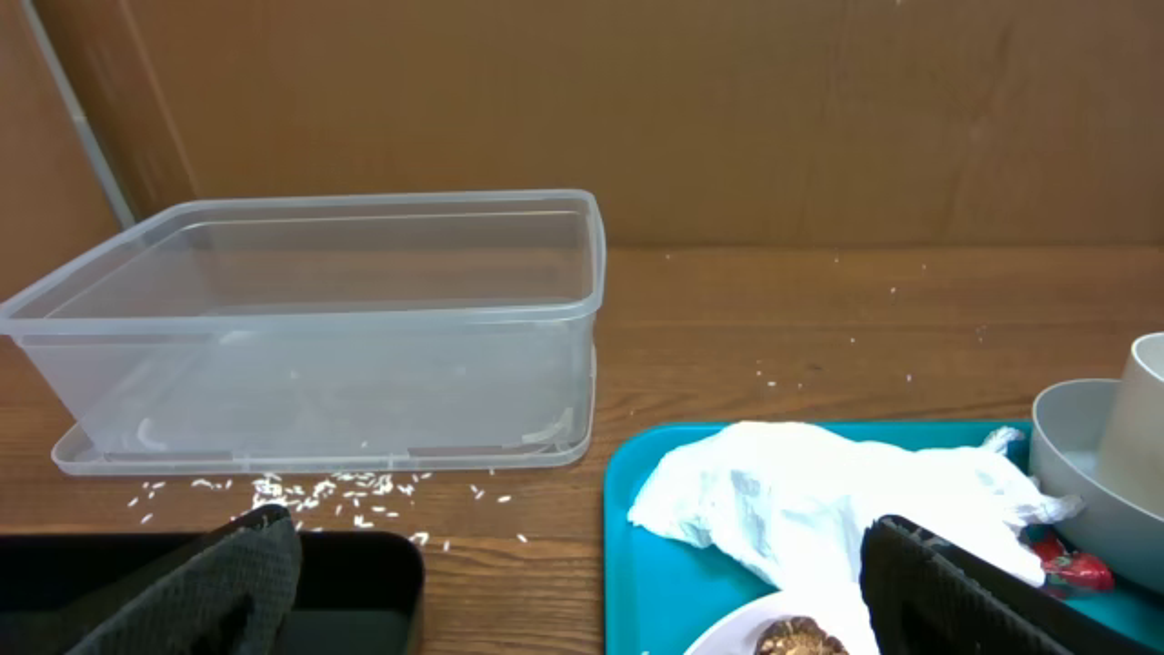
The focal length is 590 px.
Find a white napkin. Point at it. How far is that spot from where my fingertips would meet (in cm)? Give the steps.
Where the fingertips would meet: pixel (579, 538), depth ~ 9.5 cm
White napkin: pixel (773, 492), depth ~ 26.4 cm
Ahead = object depth - fingertip depth = 26.4 - 9.5 = 16.9 cm
Right of the fingertips ~ 8.5 cm
Down from the fingertips ~ 3.9 cm
Distance = sqrt(ahead**2 + right**2 + down**2) = sqrt(16.9**2 + 8.5**2 + 3.9**2) = 19.3 cm
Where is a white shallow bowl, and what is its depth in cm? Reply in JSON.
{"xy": [833, 606], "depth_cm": 23.9}
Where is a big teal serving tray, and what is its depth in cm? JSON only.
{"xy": [677, 584], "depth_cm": 26.8}
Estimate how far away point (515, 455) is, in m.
0.342
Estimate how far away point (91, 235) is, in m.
0.614
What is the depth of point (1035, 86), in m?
0.517
